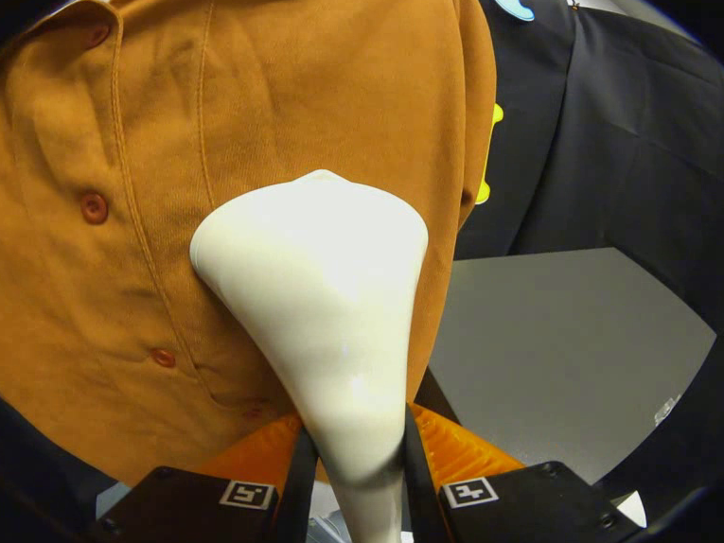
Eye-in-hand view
What depth would a depth sensor at the camera report for point (338, 423)?
=> 10.3 cm
What depth would a depth sensor at the camera report for point (400, 96)?
=> 11.9 cm
What depth would a depth sensor at the camera report for point (452, 373)?
=> 22.8 cm
What depth would a depth sensor at the camera report for point (178, 178)?
=> 10.3 cm
